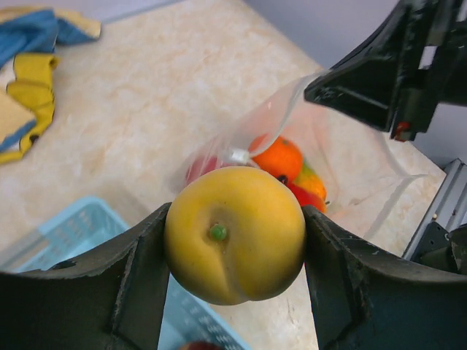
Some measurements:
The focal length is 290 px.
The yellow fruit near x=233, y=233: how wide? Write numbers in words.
two inches
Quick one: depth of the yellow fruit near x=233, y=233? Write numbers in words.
four inches
